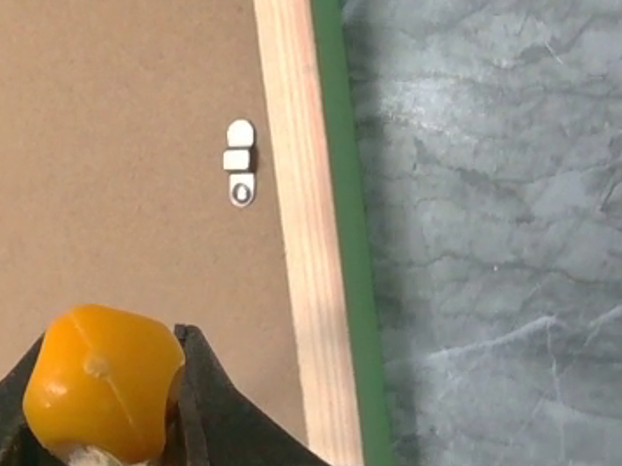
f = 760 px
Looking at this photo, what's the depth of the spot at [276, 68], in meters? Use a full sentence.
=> The spot at [276, 68] lies at roughly 0.193 m from the camera.
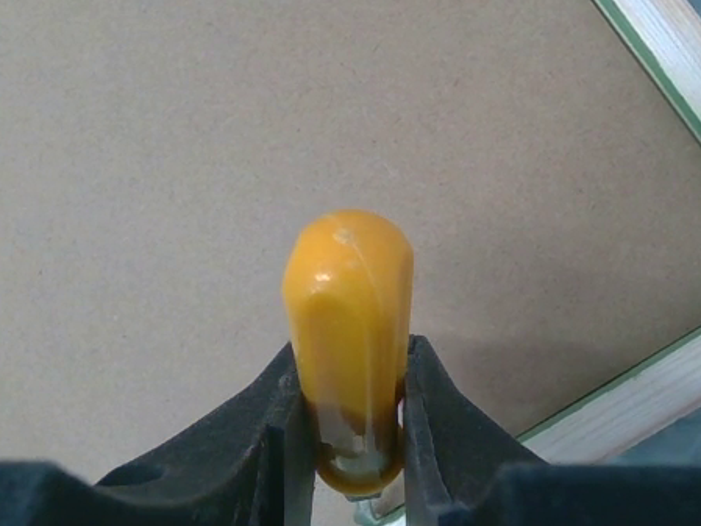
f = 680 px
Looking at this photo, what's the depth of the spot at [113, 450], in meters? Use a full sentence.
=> The spot at [113, 450] lies at roughly 0.230 m from the camera.
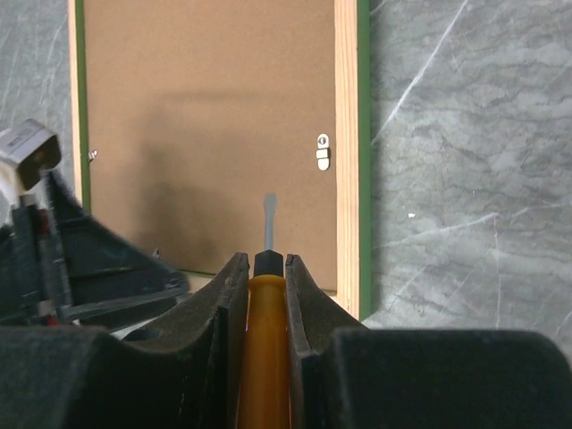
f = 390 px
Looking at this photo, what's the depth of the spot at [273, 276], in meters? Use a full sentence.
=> The spot at [273, 276] lies at roughly 0.139 m from the camera.
